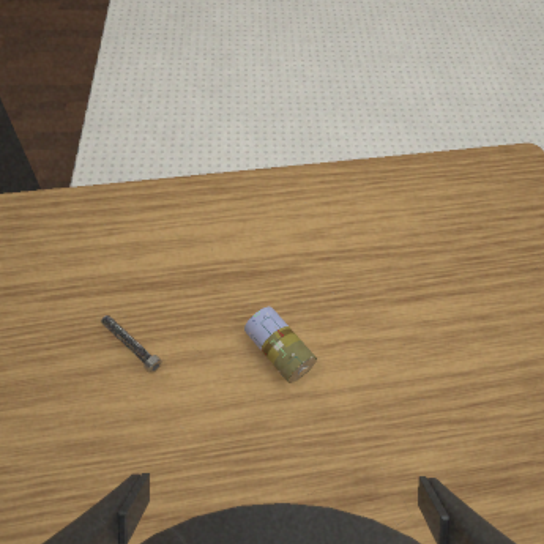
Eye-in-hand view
In this image, the depth of the bolt at (133, 346) is roughly 39.9 centimeters.
From the lens, the battery at (279, 344) is about 38.5 centimeters away.
Straight-line distance, the battery at (279, 344) to the bolt at (133, 346): 10.3 centimeters.
